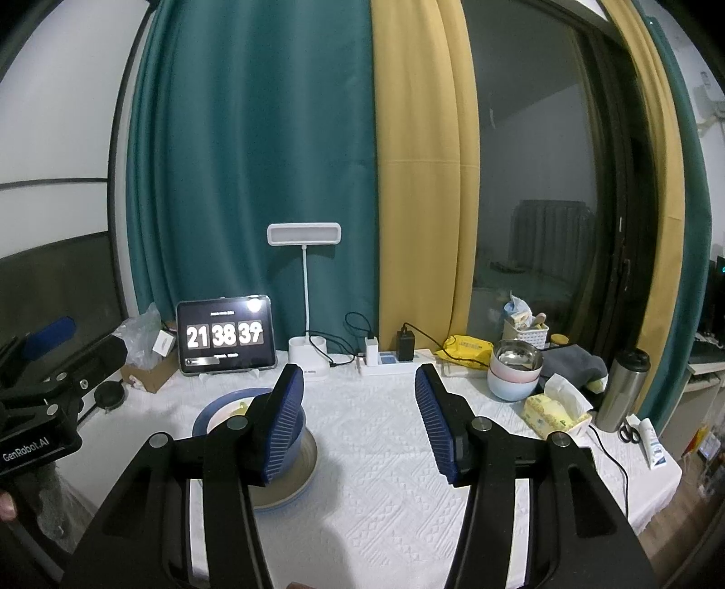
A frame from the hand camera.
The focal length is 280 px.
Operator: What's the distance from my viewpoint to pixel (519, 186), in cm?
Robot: 96.2cm.
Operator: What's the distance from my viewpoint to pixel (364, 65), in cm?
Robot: 49.8cm.
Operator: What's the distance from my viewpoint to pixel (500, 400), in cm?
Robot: 51.2cm.
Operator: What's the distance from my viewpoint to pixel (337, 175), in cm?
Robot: 59.7cm.
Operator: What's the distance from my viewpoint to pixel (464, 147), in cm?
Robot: 50.6cm.
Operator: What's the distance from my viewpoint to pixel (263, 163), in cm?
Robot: 58.3cm.
